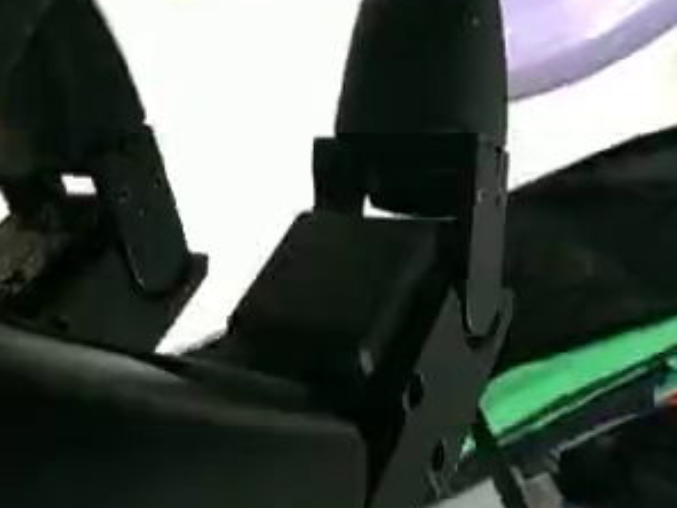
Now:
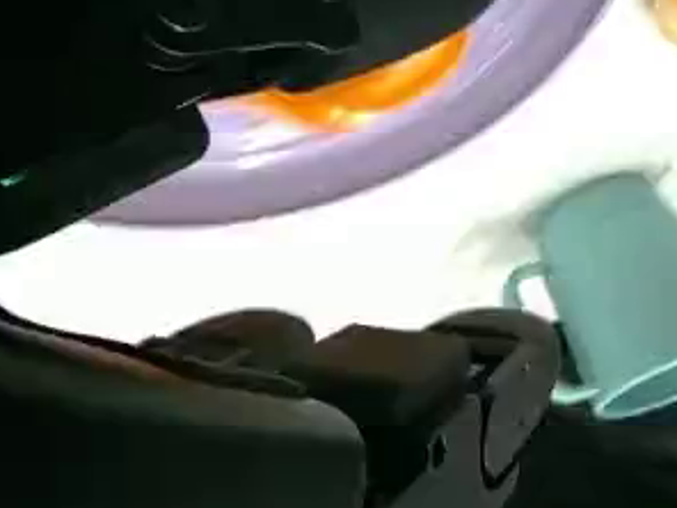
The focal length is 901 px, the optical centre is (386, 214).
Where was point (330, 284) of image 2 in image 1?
[573, 114]
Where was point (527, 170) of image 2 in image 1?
out of view
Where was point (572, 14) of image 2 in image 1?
out of view
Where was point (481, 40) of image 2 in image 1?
out of view
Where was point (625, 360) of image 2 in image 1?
out of view
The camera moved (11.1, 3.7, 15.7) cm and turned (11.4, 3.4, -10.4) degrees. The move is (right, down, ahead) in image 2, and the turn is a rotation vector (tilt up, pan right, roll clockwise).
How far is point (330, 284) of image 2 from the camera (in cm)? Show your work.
In image 1: (573, 114)
Lens distortion: small
With the camera's turn undone = (573, 114) rotated by (-11.4, -3.4, 10.4) degrees = (517, 323)
Shift in x = 517 − 330 = 187 px
Pixels from centre = 517 − 386 = 131 px
Depth = (focal length × move right − pixels from centre × move ahead) ÷ shift = (901 × 11.1 − 131 × 15.7) ÷ 187 = (10001.1 − 2056.7) ÷ 187 = 7944.4 ÷ 187 = 42.5 cm
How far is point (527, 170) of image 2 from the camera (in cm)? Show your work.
In image 1: out of view, so can't triangulate
Depth ≈ 38.9 cm
